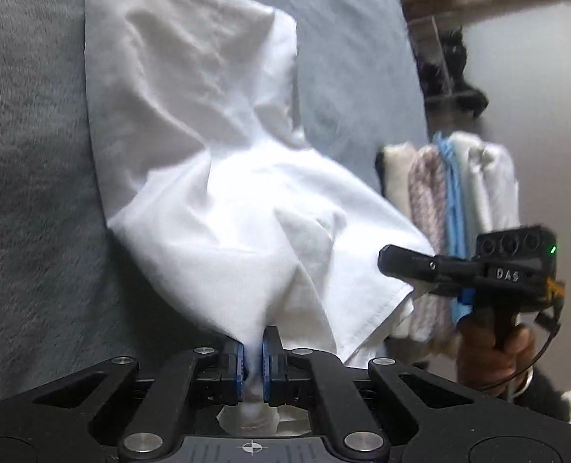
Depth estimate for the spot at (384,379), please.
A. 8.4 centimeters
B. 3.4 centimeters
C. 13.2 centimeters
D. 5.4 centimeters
A
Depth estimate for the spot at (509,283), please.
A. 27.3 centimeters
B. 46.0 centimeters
A
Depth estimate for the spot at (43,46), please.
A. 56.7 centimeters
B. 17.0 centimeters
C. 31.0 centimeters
B
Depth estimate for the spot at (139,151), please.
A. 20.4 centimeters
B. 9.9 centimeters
A
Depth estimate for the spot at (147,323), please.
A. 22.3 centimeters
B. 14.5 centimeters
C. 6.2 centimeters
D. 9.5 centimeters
A
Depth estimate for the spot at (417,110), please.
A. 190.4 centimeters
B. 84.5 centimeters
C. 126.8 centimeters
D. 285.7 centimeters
B
